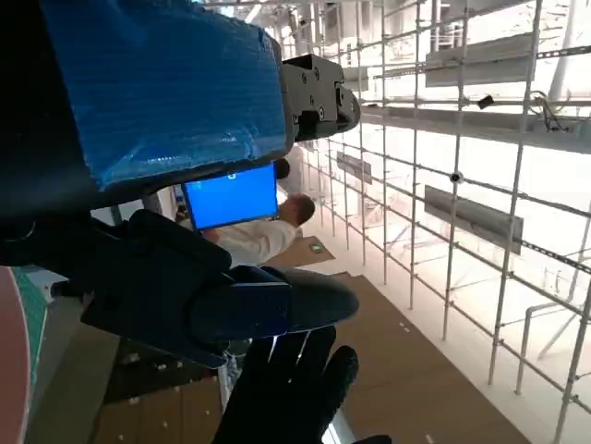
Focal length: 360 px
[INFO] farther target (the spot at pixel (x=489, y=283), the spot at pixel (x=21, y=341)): spot at pixel (x=489, y=283)
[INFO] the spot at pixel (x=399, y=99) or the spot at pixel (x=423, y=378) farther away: spot at pixel (x=399, y=99)
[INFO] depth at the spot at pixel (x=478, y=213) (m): 2.80
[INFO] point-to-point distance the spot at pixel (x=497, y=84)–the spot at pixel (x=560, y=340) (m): 1.76
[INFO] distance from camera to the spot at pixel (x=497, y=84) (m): 2.41
